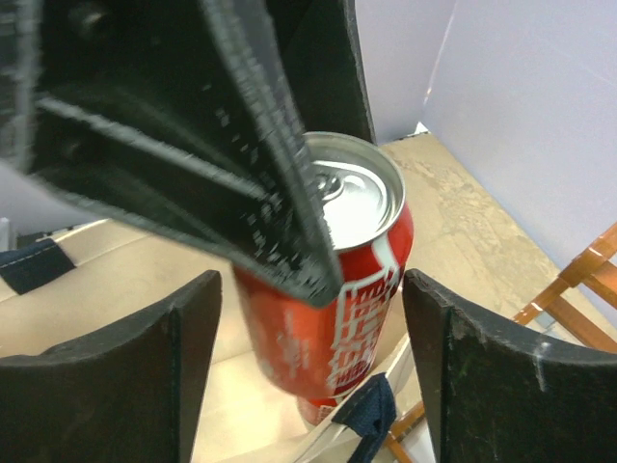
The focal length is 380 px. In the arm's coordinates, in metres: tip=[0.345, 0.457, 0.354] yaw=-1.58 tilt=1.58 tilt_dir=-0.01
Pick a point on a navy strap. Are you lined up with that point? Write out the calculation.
Navy strap: pixel (369, 412)
Spot straight below the gripper: (312, 276)
Gap right in the image ~ 0.033 m
Gap up in the image ~ -0.030 m
Image right, in the arm's axes = (cos(yaw), sin(yaw)) = (cos(-1.58), sin(-1.58)) = (-0.009, -1.000)
Image up, in the arm's axes = (-sin(yaw), cos(yaw)) = (1.000, -0.009)
Move = gap right * image right + gap up * image up = 0.033 * (-0.009, -1.000) + (-0.030) * (1.000, -0.009) = (-0.030, -0.033) m
Goal = tip + move = (0.345, 0.457) + (-0.030, -0.033) = (0.315, 0.424) m
Length of the move = sqrt((-0.030)**2 + (-0.033)**2) = 0.045 m
Lined up (within 0.02 m)? 0.045 >= 0.02, so no
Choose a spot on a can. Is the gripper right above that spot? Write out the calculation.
Can: pixel (315, 352)
Spot straight below the gripper: (312, 276)
Gap right in the image ~ 0.001 m
Gap up in the image ~ -0.029 m
Image right, in the arm's axes = (cos(yaw), sin(yaw)) = (cos(-1.58), sin(-1.58)) = (-0.009, -1.000)
Image up, in the arm's axes = (-sin(yaw), cos(yaw)) = (1.000, -0.009)
Move = gap right * image right + gap up * image up = 0.001 * (-0.009, -1.000) + (-0.029) * (1.000, -0.009) = (-0.029, -0.001) m
Goal = tip + move = (0.345, 0.457) + (-0.029, -0.001) = (0.316, 0.456) m
Length of the move = sqrt((-0.029)**2 + (-0.001)**2) = 0.029 m
Lined up (within 0.02 m)? 0.029 >= 0.02, so no
